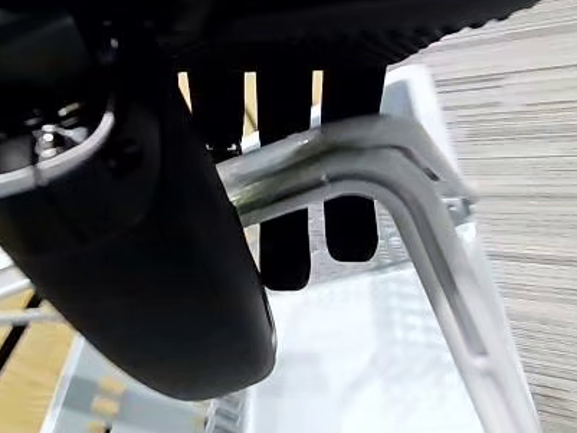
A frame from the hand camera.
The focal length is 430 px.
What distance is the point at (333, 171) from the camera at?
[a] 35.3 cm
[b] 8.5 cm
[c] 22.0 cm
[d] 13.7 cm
b
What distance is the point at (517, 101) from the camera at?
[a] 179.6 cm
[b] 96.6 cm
b
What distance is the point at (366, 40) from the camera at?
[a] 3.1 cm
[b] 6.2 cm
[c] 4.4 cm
b
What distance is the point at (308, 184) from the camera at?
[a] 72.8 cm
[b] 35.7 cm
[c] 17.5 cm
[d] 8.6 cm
d
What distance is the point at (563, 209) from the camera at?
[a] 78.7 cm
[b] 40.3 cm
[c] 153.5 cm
a
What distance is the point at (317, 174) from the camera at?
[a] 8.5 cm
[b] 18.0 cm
a
